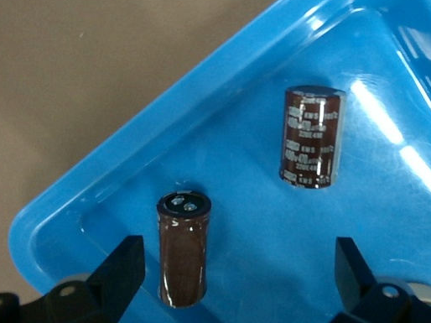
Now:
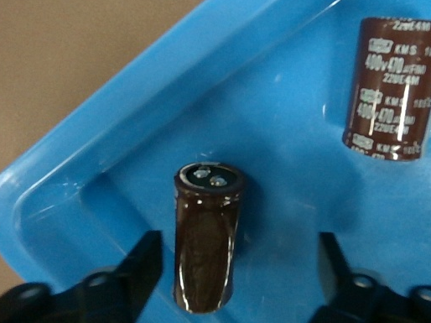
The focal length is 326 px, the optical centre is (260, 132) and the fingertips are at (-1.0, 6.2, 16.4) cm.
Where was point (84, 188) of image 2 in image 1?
[83, 216]
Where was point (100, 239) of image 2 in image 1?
[96, 254]
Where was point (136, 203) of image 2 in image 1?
[125, 224]
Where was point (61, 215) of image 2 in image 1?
[66, 238]
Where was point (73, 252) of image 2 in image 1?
[77, 266]
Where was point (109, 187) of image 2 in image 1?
[103, 213]
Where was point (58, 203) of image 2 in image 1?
[64, 229]
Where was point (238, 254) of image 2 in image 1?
[209, 260]
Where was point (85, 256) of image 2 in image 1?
[86, 269]
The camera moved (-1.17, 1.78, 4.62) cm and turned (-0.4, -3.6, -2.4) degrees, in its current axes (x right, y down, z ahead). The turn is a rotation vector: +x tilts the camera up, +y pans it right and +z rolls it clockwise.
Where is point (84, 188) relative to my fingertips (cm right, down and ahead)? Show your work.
Same point in image 1: (83, 216)
Lens distortion: small
Without the rotation = (83, 216) rotated by (0.4, 3.6, 2.4) degrees = (106, 204)
Disparity in x = 106 - 84 = 22 px
Pixels from centre = 106 - 260 = -154 px
Depth = (focal length · move right - pixels from centre · move ahead) / disparity = (326 · (-1.17) - (-154) · 4.62) / 22 = (-381.42 - (-711.48)) / 22 = 330.06 / 22 = 15.0 cm
Right of the camera = (x - centre x) · depth / focal length = (84 - 260) · 15.0 / 326 = -8.1 cm
Down from the camera = (y - centre y) · depth / focal length = (188 - 132) · 15.0 / 326 = 2.6 cm
Offset = (right, down, depth) - fingertips = (-8.1, 2.6, 15.0) - (-1.0, 6.2, 16.4) = (-7.1, -3.6, -1.4) cm
Is that point where the fingertips would close? no
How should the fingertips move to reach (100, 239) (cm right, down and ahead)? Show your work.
Same point in image 1: (96, 254)
Lens distortion: small
Without the rotation = (96, 254) rotated by (0.4, 3.6, 2.4) degrees = (117, 242)
Disparity in x = 117 - 100 = 17 px
Pixels from centre = 117 - 260 = -143 px
Depth = (focal length · move right - pixels from centre · move ahead) / disparity = (326 · (-1.17) - (-143) · 4.62) / 17 = (-381.42 - (-660.66)) / 17 = 279.24 / 17 = 16.4 cm
Right of the camera = (x - centre x) · depth / focal length = (100 - 260) · 16.4 / 326 = -8.0 cm
Down from the camera = (y - centre y) · depth / focal length = (239 - 132) · 16.4 / 326 = 5.4 cm
Offset = (right, down, depth) - fingertips = (-8.0, 5.4, 16.4) - (-1.0, 6.2, 16.4) = (-7.0, -0.8, 0.0) cm
Is that point where the fingertips would close? no
